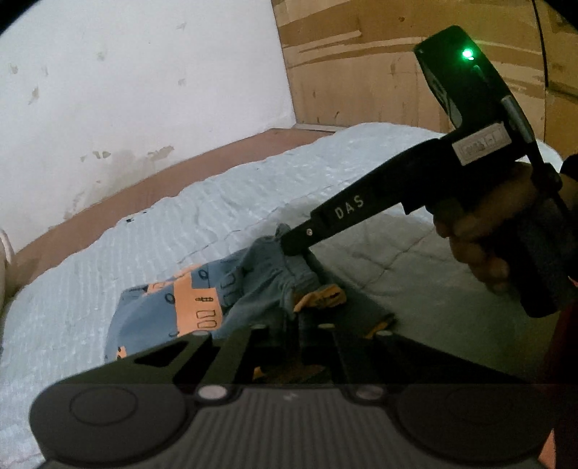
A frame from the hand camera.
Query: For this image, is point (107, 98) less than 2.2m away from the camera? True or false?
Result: True
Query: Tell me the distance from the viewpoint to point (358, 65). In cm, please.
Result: Around 89.7cm
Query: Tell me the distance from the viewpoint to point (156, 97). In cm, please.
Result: Around 103.7cm
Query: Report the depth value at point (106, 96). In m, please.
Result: Around 0.887m
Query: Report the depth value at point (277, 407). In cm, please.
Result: Around 5.5cm
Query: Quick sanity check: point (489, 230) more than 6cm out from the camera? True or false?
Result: True
